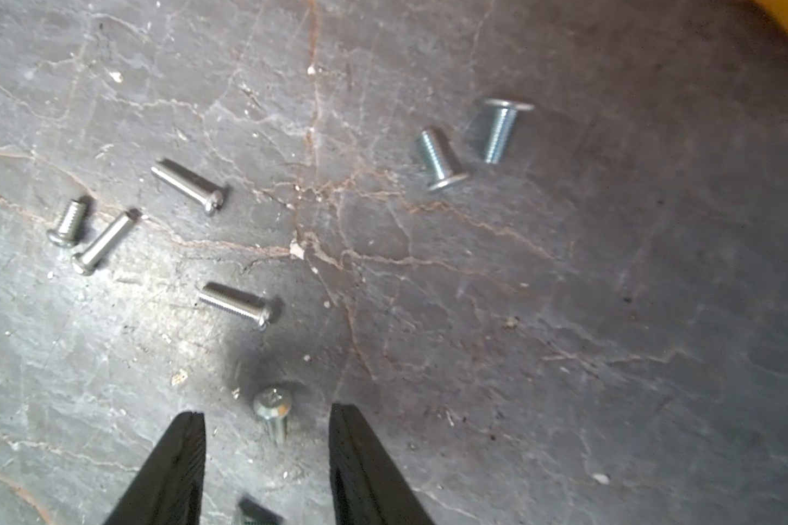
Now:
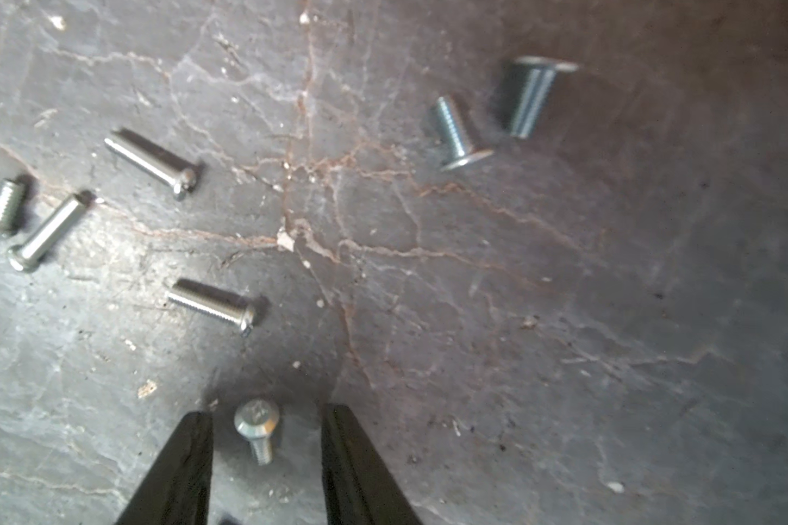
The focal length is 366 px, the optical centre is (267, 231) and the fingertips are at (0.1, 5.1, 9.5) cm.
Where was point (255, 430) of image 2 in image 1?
[271, 412]
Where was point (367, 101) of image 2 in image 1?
[363, 135]
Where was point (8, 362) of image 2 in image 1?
[65, 352]
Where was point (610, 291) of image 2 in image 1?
[582, 296]
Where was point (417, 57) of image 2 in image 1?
[404, 99]
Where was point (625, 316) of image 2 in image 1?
[598, 318]
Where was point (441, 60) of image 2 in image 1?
[424, 101]
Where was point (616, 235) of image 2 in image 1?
[584, 246]
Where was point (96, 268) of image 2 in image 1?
[140, 272]
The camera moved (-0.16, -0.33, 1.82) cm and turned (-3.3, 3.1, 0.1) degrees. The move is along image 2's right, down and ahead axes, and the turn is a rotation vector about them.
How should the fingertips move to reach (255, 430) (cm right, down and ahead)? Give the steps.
In image 1: (271, 412)
Lens distortion: small
With the camera's turn undone = (271, 412) rotated by (3.3, -3.1, -0.1) degrees = (252, 387)
Disparity in y = 387 - 430 = -43 px
Pixels from centre = 387 - 231 = 156 px
Depth = (focal length * move down - pixels from centre * move ahead) / disparity = (366 * (-0.33) - 156 * 1.82) / (-43) = (-120.78 - 283.92) / (-43) = -404.7 / (-43) = 9.4 cm
Right of the camera ≈ -0.3 cm
Down from the camera ≈ 4.8 cm
Offset = (right, down, depth) - fingertips = (-0.3, 4.8, 9.4) - (0.1, 5.1, 9.5) = (-0.4, -0.3, -0.1) cm
Between the fingers? yes
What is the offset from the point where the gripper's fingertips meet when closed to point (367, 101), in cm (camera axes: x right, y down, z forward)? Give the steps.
In image 1: (363, 135)
Lens distortion: small
With the camera's turn undone = (363, 135) rotated by (3.3, -3.1, -0.1) degrees = (343, 113)
Disparity in x = 343 - 367 = -24 px
Pixels from centre = 343 - 267 = 76 px
Depth = (focal length * move right - pixels from centre * move ahead) / disparity = (366 * (-0.16) - 76 * 1.82) / (-24) = (-58.56 - 138.32) / (-24) = -196.88 / (-24) = 8.2 cm
Right of the camera ≈ 2.2 cm
Down from the camera ≈ -2.7 cm
Offset = (right, down, depth) - fingertips = (2.2, -2.7, 8.2) - (0.1, 5.1, 9.5) = (2.1, -7.8, -1.3) cm
Between the fingers? no
